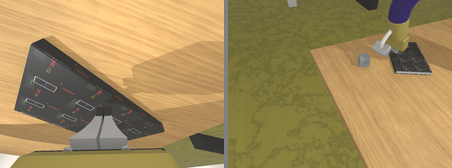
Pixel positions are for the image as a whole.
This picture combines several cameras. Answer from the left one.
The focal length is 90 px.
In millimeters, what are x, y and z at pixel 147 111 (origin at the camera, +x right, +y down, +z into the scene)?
(59, 45, 148)

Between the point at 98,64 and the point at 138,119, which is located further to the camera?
the point at 138,119

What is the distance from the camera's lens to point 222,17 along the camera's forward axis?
0.064 metres

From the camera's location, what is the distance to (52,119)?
6.37 inches

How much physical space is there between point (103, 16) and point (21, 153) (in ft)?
2.841

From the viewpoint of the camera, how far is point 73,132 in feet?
0.795

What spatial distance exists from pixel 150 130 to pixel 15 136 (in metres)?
0.445

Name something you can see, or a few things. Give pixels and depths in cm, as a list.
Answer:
- book (75, 95): 11.1 cm

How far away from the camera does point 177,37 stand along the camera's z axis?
0.074 meters

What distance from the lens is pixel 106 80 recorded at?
111mm

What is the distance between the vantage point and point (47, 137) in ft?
0.954

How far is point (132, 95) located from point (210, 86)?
8.9 centimetres

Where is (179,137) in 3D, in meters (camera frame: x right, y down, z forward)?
(0.154, 0.122, 0.206)

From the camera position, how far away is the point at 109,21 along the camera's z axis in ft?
0.233

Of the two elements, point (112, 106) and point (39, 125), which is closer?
point (112, 106)

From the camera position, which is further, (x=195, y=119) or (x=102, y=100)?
(x=195, y=119)

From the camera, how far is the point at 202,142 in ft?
4.967

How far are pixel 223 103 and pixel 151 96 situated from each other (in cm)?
9.5
